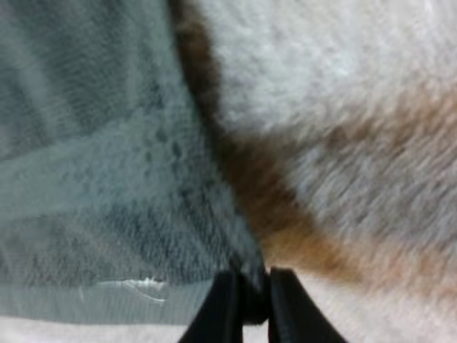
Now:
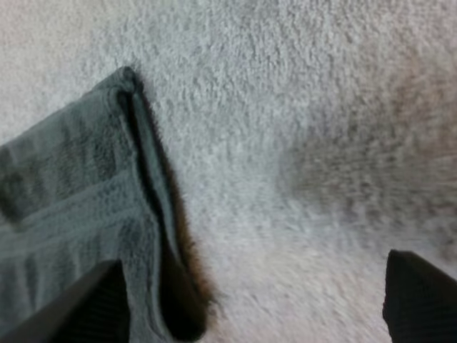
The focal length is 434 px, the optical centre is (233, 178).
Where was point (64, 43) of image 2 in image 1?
out of view
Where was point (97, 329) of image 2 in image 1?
on the gripper
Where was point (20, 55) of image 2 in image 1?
out of view
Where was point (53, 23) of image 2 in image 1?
out of view
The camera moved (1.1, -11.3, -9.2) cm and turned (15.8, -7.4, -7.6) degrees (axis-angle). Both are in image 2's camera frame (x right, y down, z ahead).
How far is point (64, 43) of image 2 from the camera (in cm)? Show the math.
Match in image 1: out of view, so can't triangulate
Depth by eye ~ 24.4 cm
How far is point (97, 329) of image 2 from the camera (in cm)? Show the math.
Match in image 1: it moves with the camera, so can't triangulate
Depth by eye ~ 8.8 cm
